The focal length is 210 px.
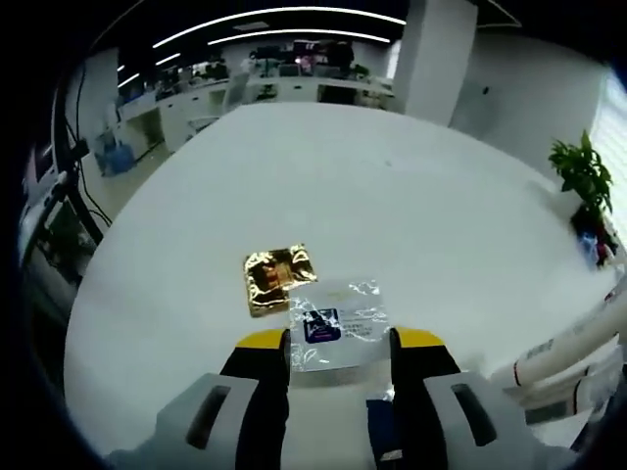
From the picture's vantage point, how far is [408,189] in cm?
30.7

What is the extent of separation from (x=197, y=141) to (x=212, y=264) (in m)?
0.420

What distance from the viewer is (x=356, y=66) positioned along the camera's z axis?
3.623 meters

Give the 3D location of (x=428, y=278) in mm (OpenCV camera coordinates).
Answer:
(98, 38, 196)

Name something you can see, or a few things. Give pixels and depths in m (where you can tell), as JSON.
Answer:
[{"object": "white table", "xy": [392, 196], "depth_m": 0.289}, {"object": "crinkled gold foil packet", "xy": [277, 278], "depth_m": 0.180}, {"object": "clear sachet", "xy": [334, 321]}]

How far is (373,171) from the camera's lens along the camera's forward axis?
33.2 cm

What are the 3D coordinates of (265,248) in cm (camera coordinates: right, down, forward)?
(-6.9, 0.7, 20.2)

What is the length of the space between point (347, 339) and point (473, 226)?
27.1 centimetres

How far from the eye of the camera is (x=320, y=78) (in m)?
2.044

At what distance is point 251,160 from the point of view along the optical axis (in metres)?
0.329

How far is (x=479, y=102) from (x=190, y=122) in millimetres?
3362

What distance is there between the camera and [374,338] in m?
0.110

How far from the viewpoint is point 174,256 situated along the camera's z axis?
18.0 cm

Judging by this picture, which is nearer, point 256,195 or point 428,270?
point 428,270

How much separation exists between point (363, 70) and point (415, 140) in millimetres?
5041

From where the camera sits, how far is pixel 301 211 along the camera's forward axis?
0.805 ft

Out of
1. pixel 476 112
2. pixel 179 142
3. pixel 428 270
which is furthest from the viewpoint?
pixel 476 112

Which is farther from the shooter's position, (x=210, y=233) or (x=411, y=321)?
(x=210, y=233)
